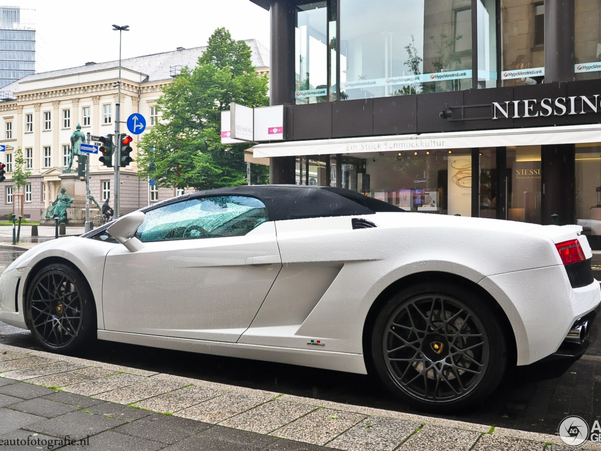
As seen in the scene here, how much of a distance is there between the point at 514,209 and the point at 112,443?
15.8m

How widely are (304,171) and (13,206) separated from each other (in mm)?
48686

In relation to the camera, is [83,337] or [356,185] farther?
[356,185]

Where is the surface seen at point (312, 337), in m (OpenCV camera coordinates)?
(0.07, 0.64, 3.42)

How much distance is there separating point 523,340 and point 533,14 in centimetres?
1601

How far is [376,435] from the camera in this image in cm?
255

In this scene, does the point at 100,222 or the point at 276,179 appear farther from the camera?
the point at 100,222

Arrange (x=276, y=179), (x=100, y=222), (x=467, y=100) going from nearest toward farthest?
(x=467, y=100), (x=276, y=179), (x=100, y=222)

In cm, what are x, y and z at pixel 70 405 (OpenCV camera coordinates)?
(-114, 89, 293)

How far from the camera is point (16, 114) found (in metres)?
61.9

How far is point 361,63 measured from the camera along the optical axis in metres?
18.5

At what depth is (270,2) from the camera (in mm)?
19331

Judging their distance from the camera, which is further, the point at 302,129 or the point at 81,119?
the point at 81,119

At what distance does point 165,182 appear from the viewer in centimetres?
3925

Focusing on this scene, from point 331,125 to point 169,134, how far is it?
23129 mm

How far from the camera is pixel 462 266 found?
3.04 m

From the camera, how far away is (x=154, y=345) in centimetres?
401

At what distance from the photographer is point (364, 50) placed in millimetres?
18485

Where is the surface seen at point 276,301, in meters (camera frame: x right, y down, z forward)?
(-0.14, 0.45, 3.55)

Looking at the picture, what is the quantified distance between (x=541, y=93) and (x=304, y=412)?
1502 cm

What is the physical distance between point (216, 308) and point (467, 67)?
49.4 ft

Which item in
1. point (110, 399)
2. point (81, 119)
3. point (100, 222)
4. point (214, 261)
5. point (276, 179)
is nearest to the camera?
point (110, 399)

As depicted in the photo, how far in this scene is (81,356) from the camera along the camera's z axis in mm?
4347
